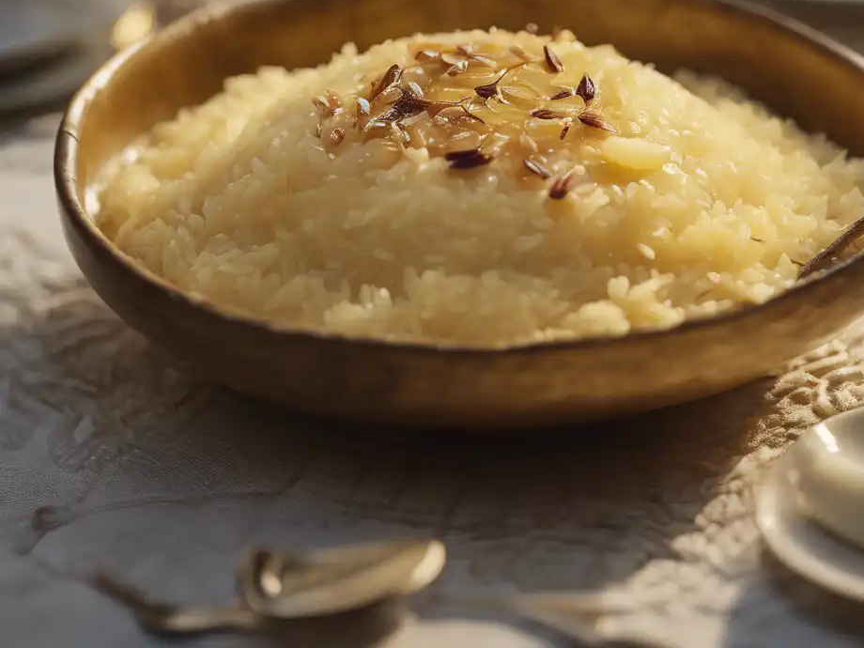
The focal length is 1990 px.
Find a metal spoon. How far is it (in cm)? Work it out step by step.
Pixel: (337, 577)
Opposite edges: (238, 591), (445, 560)
Size in the image = √((445 − 238)² + (591 − 560)²) = 209 px
Physical size ≈ 4.9 cm
Depth = focal length × physical size ÷ size in the image = 1990 × 4.9 ÷ 209 = 46.7 cm
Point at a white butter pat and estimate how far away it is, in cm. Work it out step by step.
Pixel: (635, 154)
Opposite edges: (601, 148), (670, 159)
Size in the image = √((670 − 601)² + (159 − 148)²) = 70 px
Physical size ≈ 1.9 cm
Depth = focal length × physical size ÷ size in the image = 1990 × 1.9 ÷ 70 = 54.0 cm
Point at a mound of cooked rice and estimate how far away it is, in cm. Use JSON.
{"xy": [480, 192], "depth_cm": 52.1}
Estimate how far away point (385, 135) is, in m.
0.54
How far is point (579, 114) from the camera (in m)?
0.55
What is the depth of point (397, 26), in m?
0.67
